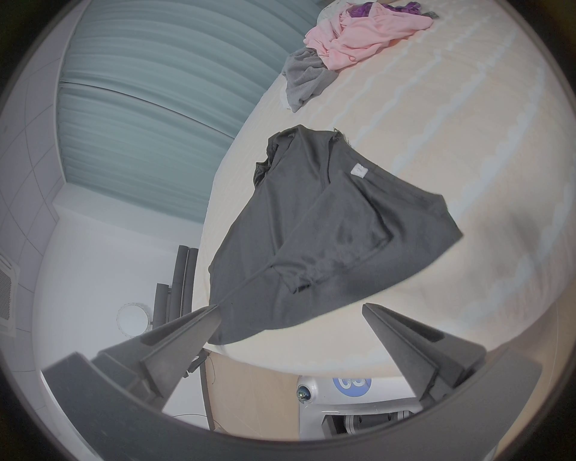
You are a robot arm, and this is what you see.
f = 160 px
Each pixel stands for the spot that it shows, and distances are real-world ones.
Tell me the distance between the spot at pixel <217, 151> and the spot at pixel <296, 247>.
178.7 centimeters
depth from camera for the spot at pixel <430, 203>
10.3 centimeters
Depth estimate for the spot at pixel <321, 287>, please.
16.1 centimeters
Range to the spot at pixel <340, 173>?
16.7 centimeters
Straight-line distance, the spot at pixel <340, 173> to the spot at pixel <321, 287>?
12.9 centimeters
